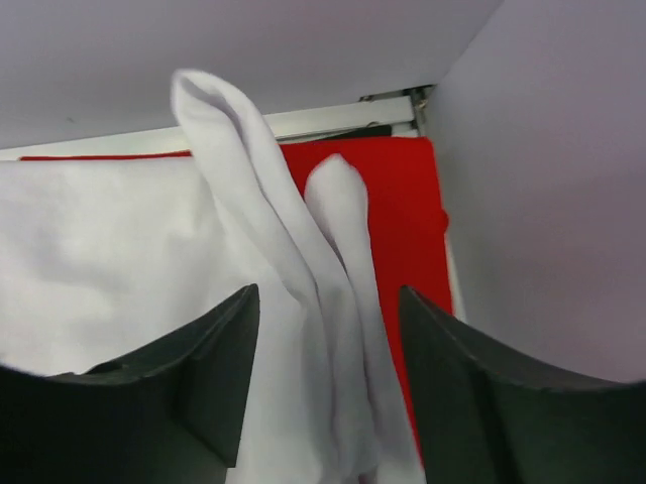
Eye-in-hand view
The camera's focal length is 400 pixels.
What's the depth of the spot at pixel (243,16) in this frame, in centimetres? 19.4 cm
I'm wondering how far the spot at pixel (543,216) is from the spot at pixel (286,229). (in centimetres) 14.2 cm
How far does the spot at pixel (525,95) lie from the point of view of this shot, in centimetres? 21.6 cm
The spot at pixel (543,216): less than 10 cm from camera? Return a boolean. false
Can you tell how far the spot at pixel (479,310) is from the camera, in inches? 11.9 in
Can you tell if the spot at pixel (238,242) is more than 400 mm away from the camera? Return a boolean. false
